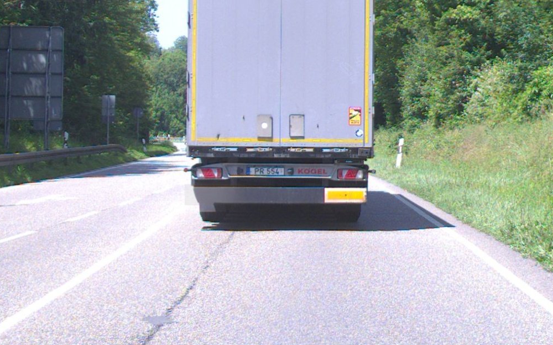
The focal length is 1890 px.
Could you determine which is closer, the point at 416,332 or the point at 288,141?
the point at 416,332

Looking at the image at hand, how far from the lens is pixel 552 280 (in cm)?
1759

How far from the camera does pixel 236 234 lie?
80.9 ft

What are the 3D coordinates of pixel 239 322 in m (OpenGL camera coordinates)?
(-0.27, -1.10, -13.99)

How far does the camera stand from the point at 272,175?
25275 millimetres

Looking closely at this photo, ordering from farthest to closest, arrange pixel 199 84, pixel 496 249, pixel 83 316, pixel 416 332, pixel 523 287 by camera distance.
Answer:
pixel 199 84 > pixel 496 249 > pixel 523 287 > pixel 83 316 > pixel 416 332

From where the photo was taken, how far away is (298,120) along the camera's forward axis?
25.2 metres

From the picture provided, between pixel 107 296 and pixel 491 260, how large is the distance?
568cm

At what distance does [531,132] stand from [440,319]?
37.4 m

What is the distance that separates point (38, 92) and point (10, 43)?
343 inches

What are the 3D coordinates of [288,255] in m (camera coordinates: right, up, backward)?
(0.13, -0.90, -20.53)

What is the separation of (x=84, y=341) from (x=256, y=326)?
140 cm

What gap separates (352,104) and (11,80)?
174 ft

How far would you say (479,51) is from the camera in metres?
77.5

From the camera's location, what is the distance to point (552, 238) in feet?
71.7

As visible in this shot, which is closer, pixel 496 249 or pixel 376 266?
pixel 376 266

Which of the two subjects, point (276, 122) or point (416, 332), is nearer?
point (416, 332)

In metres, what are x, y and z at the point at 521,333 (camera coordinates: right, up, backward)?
(1.71, -1.12, -13.20)

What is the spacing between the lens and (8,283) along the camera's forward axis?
1749cm

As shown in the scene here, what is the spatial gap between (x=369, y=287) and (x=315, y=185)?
10.6m

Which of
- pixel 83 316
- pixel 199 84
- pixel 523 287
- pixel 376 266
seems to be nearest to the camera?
pixel 83 316

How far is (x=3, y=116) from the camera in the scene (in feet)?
248

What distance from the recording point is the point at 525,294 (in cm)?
1621
